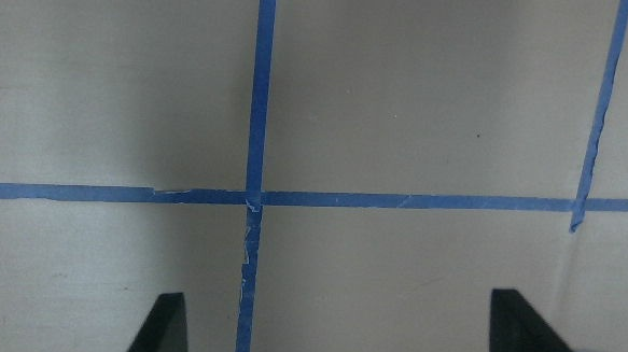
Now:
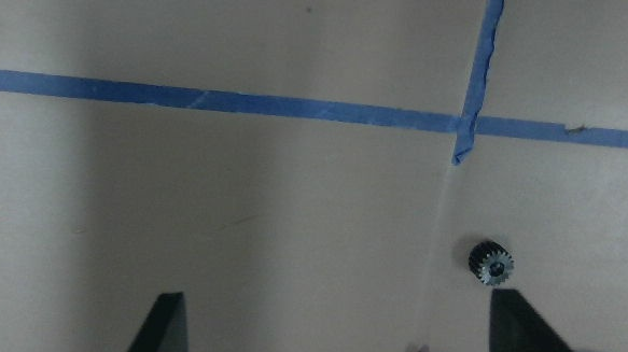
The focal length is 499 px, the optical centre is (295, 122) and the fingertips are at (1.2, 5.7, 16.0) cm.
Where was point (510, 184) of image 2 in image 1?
[608, 243]
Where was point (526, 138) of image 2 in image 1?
[618, 211]
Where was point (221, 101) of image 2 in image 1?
[419, 201]
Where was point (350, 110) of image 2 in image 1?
[503, 201]
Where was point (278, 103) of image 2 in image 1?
[456, 200]
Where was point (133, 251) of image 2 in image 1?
[356, 309]
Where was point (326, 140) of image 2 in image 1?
[487, 222]
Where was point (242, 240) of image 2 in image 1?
[429, 296]
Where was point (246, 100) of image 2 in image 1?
[435, 199]
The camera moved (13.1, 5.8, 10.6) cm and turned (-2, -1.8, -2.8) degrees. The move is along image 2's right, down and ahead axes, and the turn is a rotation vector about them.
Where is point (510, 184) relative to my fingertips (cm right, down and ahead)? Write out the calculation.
Same point in image 1: (608, 243)
Lens distortion: small
Without the rotation = (608, 243) rotated by (2, 1.8, 2.8) degrees = (622, 243)
Shift in x = 622 - 510 = 112 px
Pixels from centre = 622 - 295 = 327 px
Depth = (focal length * move right - pixels from centre * move ahead) / shift = (499 * 13.1 - 327 * 10.6) / 112 = (6536.9 - 3466.2) / 112 = 3070.7 / 112 = 27.4 cm
Right of the camera = (x - centre x) * depth / focal length = (510 - 295) * 27.4 / 499 = 11.8 cm
Down from the camera = (y - centre y) * depth / focal length = (184 - 122) * 27.4 / 499 = 3.4 cm
From the fingertips = (right, down, depth) - fingertips = (11.8, 3.4, 27.4) - (1.2, 5.7, 16.0) = (10.6, -2.3, 11.4) cm
Is that point where the fingertips would close? no
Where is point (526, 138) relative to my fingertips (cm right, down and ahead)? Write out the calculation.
Same point in image 1: (618, 211)
Lens distortion: small
Without the rotation = (618, 211) rotated by (2, 1.8, 2.8) degrees = (634, 211)
Shift in x = 634 - 526 = 108 px
Pixels from centre = 634 - 295 = 339 px
Depth = (focal length * move right - pixels from centre * move ahead) / shift = (499 * 13.1 - 339 * 10.6) / 108 = (6536.9 - 3593.4) / 108 = 2943.5 / 108 = 27.3 cm
Right of the camera = (x - centre x) * depth / focal length = (526 - 295) * 27.3 / 499 = 12.6 cm
Down from the camera = (y - centre y) * depth / focal length = (138 - 122) * 27.3 / 499 = 0.9 cm
From the fingertips = (right, down, depth) - fingertips = (12.6, 0.9, 27.3) - (1.2, 5.7, 16.0) = (11.4, -4.8, 11.3) cm
Is that point where the fingertips would close? no
